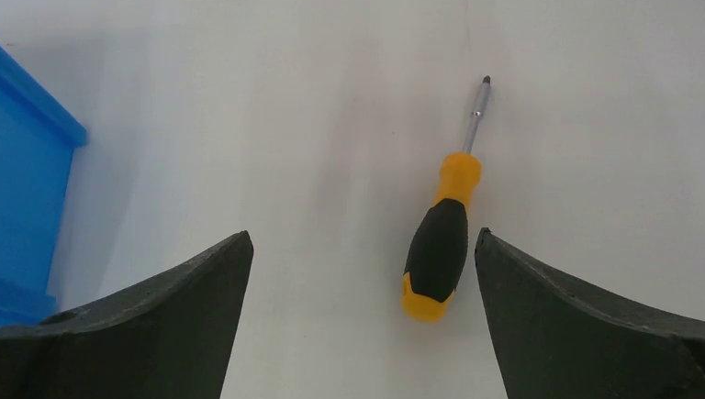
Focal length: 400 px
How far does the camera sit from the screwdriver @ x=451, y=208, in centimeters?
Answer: ~22.7 centimeters
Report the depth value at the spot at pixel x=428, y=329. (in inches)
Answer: ~8.8 inches
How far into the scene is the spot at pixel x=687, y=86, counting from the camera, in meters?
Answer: ~0.289 meters
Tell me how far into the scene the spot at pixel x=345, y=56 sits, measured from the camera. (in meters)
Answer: ~0.336 meters
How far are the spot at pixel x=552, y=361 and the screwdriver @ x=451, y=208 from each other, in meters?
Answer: ~0.143 meters
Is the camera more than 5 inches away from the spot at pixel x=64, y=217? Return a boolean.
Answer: true
